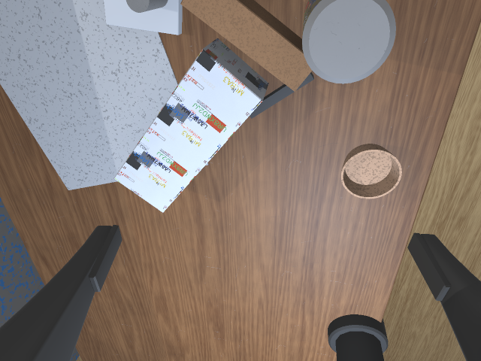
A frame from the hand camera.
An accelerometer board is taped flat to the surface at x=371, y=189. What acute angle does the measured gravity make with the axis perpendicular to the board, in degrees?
78

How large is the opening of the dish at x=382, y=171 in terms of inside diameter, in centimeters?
6

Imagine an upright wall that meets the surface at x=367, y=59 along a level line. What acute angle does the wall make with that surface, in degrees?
90

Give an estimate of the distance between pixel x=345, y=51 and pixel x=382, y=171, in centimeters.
21

